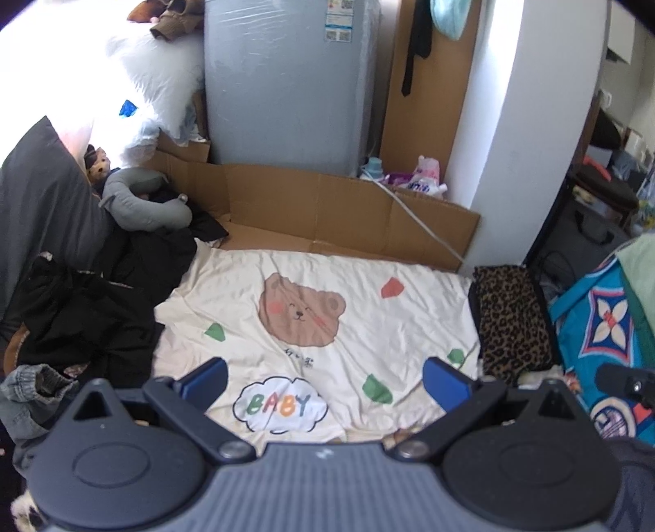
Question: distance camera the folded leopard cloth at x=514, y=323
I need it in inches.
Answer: 23.3in

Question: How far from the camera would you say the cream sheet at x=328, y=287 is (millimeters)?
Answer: 732mm

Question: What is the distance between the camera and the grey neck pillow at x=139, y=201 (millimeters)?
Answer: 644mm

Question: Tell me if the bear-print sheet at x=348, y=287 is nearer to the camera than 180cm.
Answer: yes

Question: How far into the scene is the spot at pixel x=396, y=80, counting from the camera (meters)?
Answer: 0.725m

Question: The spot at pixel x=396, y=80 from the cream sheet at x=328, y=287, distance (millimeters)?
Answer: 651mm

